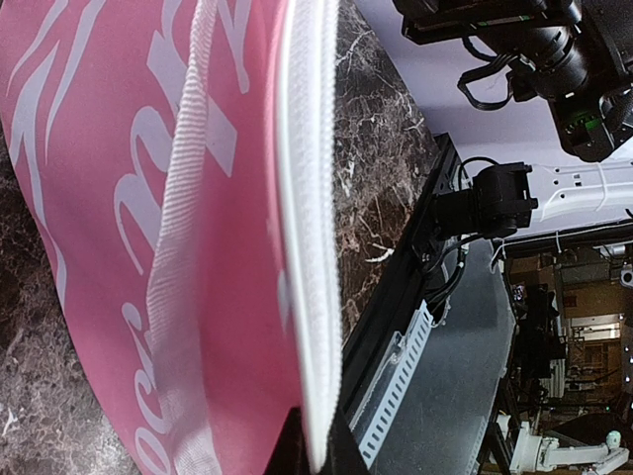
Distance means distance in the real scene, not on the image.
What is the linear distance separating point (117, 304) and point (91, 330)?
0.025 metres

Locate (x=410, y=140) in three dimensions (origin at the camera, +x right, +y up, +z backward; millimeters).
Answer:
(151, 145, -470)

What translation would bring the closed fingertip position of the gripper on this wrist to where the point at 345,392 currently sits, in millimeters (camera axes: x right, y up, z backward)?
(34, -92, -207)

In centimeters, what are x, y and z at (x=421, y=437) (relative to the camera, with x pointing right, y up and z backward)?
(15.3, -26.7, -38.5)

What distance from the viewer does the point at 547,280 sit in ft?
10.564

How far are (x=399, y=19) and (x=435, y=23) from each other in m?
0.427

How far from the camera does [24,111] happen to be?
0.449ft

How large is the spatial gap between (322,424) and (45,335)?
171 mm

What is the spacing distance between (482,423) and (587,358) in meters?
4.409

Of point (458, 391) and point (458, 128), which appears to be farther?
point (458, 128)

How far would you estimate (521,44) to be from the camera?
134 mm

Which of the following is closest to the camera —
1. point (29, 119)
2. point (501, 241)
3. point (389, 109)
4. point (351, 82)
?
point (29, 119)

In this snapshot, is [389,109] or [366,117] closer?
[366,117]

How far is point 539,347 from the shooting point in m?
2.753

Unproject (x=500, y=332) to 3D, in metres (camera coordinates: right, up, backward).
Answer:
(0.439, -0.214, -0.667)

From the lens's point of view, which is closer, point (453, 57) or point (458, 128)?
point (453, 57)

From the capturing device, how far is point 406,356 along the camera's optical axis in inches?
14.84

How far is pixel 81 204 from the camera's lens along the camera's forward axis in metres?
0.144

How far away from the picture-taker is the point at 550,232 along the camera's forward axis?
58.9 centimetres

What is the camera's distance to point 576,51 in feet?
0.454

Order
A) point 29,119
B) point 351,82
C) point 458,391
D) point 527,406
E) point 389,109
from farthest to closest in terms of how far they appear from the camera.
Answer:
point 527,406 → point 458,391 → point 389,109 → point 351,82 → point 29,119

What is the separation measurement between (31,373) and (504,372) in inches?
33.20

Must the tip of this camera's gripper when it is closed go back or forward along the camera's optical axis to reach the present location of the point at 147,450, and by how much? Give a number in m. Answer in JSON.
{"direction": "forward", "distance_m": 0.072}

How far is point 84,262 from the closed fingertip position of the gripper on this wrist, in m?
0.141

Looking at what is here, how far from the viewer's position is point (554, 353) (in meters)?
2.717

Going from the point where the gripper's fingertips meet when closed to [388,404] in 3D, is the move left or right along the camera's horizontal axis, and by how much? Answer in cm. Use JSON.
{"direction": "right", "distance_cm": 8.7}

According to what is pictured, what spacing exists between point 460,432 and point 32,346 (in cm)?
59.5
